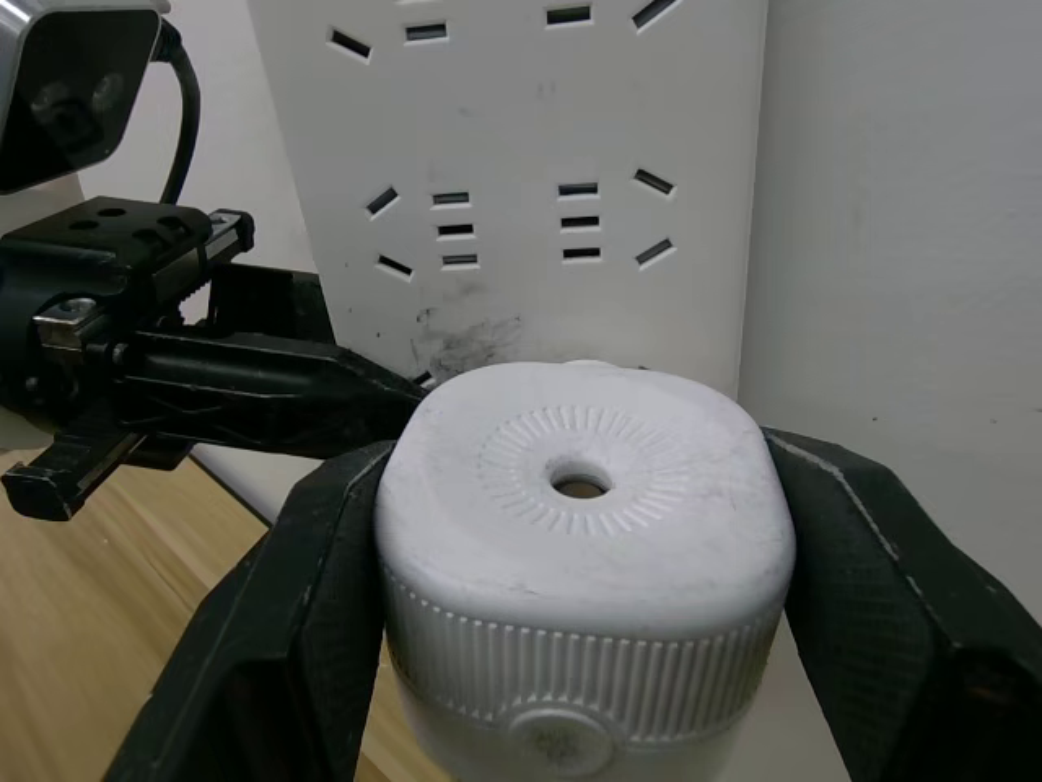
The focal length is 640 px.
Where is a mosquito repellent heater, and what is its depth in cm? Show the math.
Position in the image: (577, 538)
Endpoints: (387, 589), (795, 539)
Apparent span = √((795 - 387)² + (589 - 539)²) = 411 px
Physical span ≈ 5.1 cm
Depth = focal length · physical span / apparent span = 640 · 5.1 / 411 = 7.9 cm
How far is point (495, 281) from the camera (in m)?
0.123
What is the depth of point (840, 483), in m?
0.076
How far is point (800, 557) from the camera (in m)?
0.086
